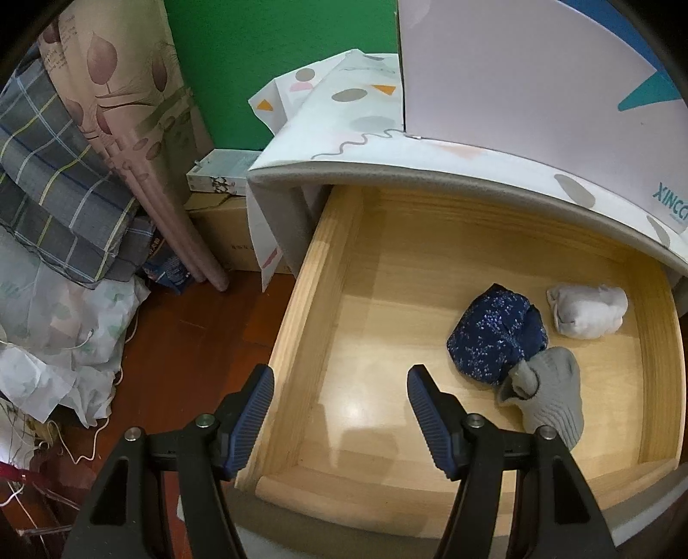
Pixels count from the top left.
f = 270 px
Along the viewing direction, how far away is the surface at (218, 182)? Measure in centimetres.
Somewhere near 49.5 cm.
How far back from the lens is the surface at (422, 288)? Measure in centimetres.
Estimated at 24.8 cm.
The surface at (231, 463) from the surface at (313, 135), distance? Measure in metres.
I get 0.179 m.
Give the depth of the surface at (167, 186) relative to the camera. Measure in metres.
The camera is 0.359 m from the surface at (167, 186).
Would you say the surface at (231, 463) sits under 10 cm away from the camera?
yes
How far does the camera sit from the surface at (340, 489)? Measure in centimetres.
Its depth is about 13.4 cm.
